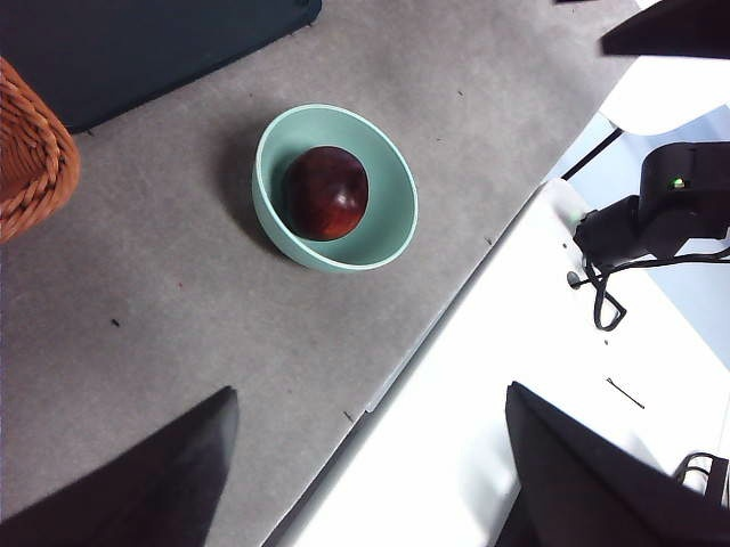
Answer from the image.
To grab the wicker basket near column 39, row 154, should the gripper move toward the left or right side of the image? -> left
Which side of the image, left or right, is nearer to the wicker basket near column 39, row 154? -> left
